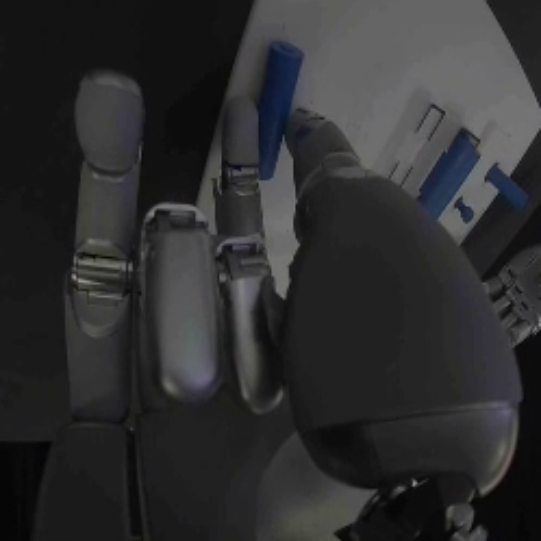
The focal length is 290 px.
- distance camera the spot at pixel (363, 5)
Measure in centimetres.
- Roughly 10.4 centimetres
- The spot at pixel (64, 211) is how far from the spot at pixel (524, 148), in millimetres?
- Roughly 456 millimetres
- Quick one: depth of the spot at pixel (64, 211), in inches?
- Roughly 5.0 inches
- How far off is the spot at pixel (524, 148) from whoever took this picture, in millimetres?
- Roughly 266 millimetres
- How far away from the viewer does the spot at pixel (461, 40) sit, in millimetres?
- Roughly 132 millimetres
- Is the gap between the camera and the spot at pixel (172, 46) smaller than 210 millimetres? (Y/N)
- Y
